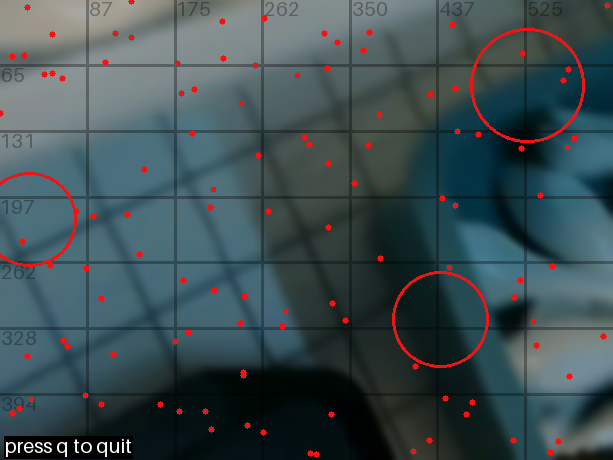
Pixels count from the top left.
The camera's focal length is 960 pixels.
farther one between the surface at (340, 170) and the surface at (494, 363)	surface at (340, 170)
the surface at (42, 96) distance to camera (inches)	9
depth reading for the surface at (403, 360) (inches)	17
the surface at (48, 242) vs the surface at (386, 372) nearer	surface at (48, 242)
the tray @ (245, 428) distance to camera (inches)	15
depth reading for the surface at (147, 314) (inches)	15
